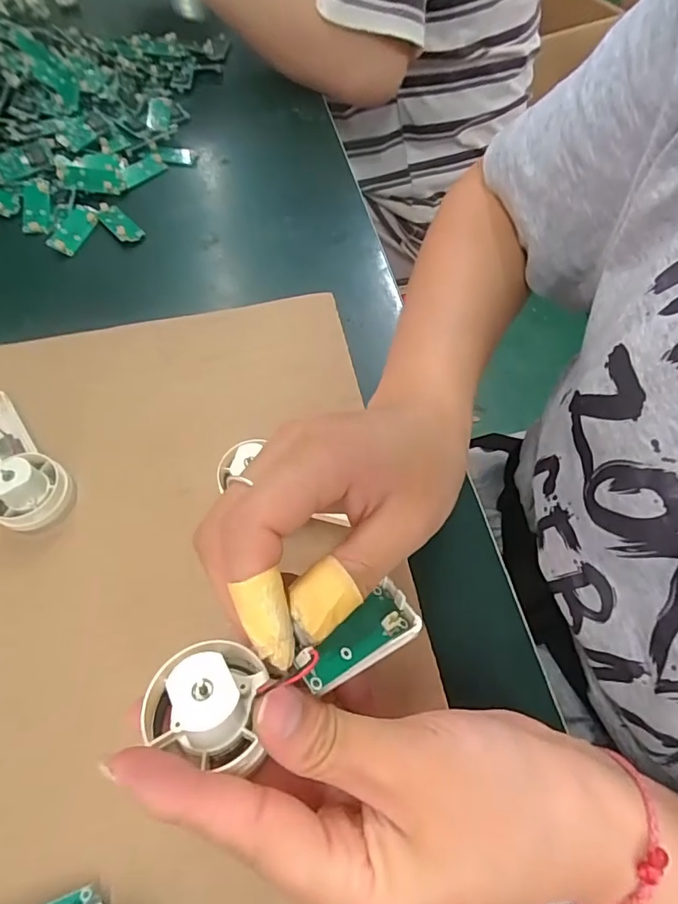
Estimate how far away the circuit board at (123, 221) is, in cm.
39.8
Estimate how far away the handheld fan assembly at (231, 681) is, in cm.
15.7
